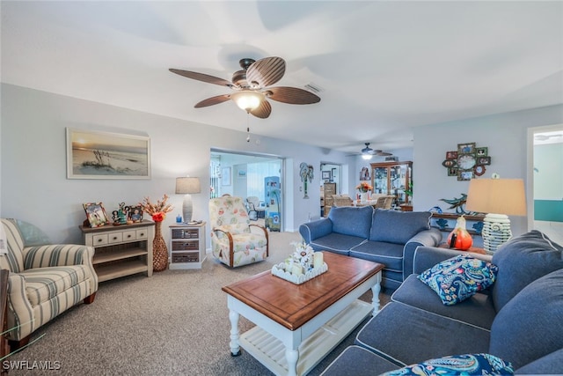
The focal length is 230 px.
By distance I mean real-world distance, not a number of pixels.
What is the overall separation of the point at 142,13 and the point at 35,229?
2.59 meters

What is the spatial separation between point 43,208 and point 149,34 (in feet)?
8.10

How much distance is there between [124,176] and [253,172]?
5.20 metres

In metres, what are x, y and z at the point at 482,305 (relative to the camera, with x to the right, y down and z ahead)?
(1.27, 0.74, 1.44)

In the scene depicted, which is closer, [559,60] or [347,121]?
[559,60]

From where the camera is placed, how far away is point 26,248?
7.48 ft

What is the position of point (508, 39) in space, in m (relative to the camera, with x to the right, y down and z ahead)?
(1.70, -1.11, 1.71)

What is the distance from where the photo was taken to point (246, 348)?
1.65 meters

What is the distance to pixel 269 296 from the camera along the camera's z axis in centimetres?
157

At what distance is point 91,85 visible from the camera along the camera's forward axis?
2.52 m

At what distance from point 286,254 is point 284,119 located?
2332 mm

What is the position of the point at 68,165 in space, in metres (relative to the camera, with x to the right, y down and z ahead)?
(-2.61, -0.27, 2.80)

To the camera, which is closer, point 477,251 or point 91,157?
point 477,251

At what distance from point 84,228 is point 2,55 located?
68.5 inches

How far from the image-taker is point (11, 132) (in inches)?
97.3

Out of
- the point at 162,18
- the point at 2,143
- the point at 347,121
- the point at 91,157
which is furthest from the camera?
the point at 347,121

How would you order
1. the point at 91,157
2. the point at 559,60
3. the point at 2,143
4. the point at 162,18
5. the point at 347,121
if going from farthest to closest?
the point at 347,121
the point at 91,157
the point at 2,143
the point at 559,60
the point at 162,18

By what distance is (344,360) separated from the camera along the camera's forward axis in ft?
3.37

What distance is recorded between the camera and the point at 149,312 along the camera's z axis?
221cm

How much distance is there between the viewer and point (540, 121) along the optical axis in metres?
3.29

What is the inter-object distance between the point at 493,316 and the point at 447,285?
25 centimetres

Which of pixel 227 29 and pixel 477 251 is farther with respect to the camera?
pixel 477 251

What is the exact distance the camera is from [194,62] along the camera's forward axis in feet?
6.68
